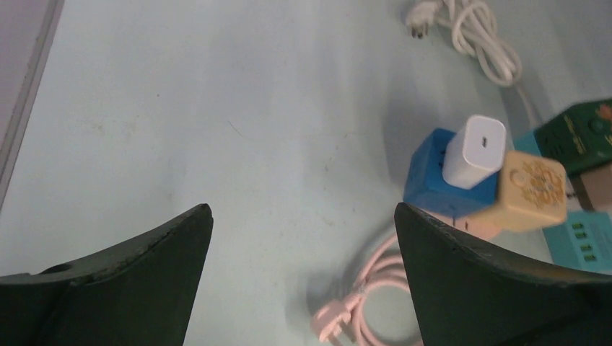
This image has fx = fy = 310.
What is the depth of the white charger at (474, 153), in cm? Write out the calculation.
True span ≈ 5.8 cm
Opposite edges: (467, 189), (482, 115)
Span in pixels = √((482 − 467)² + (189 − 115)²) = 76 px
Distance = focal length × true span ÷ span in pixels = 310 × 5.8 ÷ 76 = 23.7 cm
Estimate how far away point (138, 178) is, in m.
0.338
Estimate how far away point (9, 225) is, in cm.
31.6
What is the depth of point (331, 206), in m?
0.336
